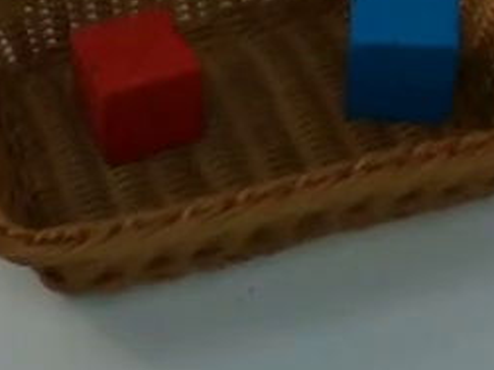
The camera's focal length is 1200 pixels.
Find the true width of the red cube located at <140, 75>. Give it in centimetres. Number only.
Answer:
6.1
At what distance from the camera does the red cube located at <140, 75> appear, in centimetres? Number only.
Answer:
54.9
